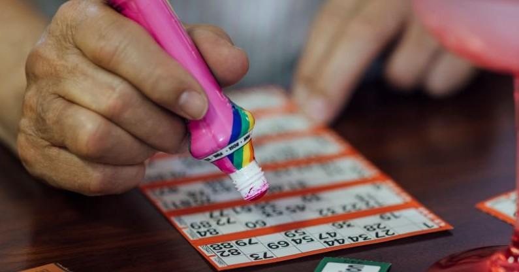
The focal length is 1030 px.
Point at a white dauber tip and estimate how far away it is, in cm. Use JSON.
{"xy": [250, 182], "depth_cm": 52.8}
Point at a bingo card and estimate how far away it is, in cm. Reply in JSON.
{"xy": [294, 196], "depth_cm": 62.2}
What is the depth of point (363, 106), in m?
0.789
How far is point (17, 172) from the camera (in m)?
0.651
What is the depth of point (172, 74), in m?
0.508
